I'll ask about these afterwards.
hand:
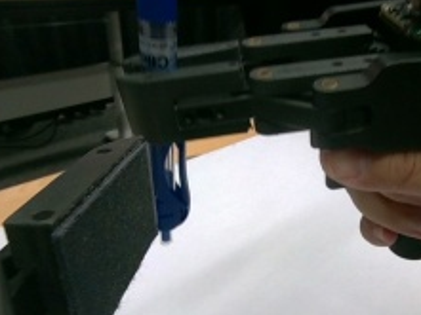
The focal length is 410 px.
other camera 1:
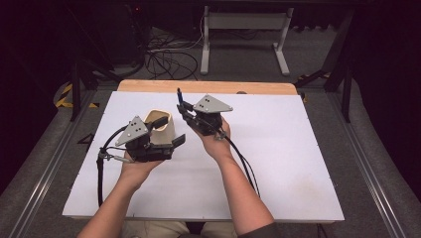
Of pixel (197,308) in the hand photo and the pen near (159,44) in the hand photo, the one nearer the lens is the pen near (159,44) in the hand photo.
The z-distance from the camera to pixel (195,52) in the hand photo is 151 mm.
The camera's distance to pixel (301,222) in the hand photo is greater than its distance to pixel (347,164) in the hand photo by 276 mm.
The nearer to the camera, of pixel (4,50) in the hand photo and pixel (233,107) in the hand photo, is pixel (233,107) in the hand photo.
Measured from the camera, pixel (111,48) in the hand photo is 1878 mm away.
